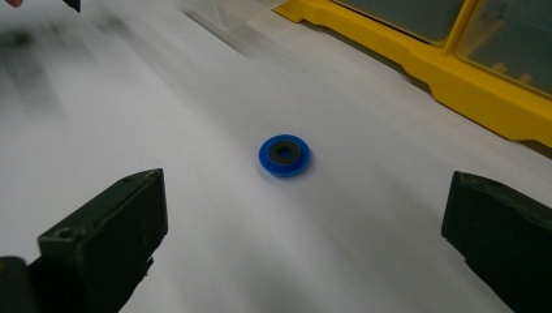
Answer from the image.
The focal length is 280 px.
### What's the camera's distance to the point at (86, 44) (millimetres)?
approx. 268 millimeters

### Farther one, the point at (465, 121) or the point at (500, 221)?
the point at (465, 121)

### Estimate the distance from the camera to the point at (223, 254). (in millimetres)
approx. 137 millimeters

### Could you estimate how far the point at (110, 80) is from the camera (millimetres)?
approx. 231 millimeters

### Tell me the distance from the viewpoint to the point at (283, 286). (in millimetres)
approx. 126 millimeters

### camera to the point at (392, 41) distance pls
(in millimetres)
approx. 196 millimeters

